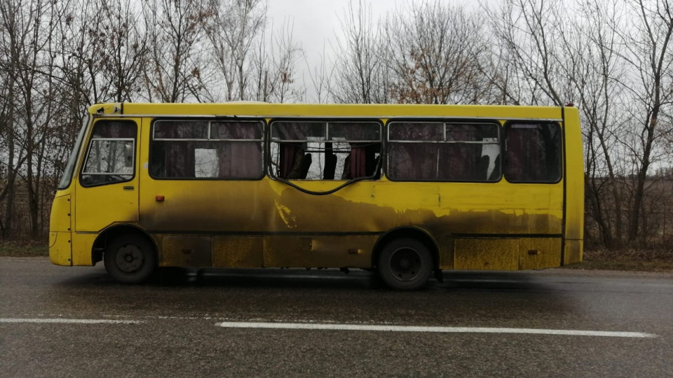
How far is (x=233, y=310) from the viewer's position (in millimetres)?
5672

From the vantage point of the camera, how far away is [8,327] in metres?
4.80

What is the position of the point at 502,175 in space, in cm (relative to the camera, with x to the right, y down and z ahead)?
(247, -20, 690)

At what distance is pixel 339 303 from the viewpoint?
20.2ft

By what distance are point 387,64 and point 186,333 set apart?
13.4m

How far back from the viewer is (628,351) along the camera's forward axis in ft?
14.3

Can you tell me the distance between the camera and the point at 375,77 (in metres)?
16.5

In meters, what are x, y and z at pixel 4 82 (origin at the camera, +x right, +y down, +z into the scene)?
(-10.15, -3.27, 14.24)

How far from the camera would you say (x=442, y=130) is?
6.96m

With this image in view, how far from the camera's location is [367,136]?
6.97 m

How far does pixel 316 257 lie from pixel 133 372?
3.49 m

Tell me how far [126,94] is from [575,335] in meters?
13.5

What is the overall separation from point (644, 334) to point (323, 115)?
4.78 m

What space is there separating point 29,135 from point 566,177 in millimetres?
14816

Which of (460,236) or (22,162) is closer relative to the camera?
(460,236)

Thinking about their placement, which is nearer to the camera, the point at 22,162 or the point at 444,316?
the point at 444,316

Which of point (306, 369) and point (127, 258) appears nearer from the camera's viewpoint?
point (306, 369)

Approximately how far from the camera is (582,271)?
909cm

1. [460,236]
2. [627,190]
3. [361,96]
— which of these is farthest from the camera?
[361,96]

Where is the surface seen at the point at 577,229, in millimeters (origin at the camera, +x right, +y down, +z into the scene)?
(3524, 590, 6816)

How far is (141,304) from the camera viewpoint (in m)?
5.88

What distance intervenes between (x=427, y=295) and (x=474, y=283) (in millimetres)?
1436

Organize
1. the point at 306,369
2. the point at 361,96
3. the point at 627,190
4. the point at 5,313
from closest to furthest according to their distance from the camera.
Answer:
the point at 306,369 < the point at 5,313 < the point at 627,190 < the point at 361,96
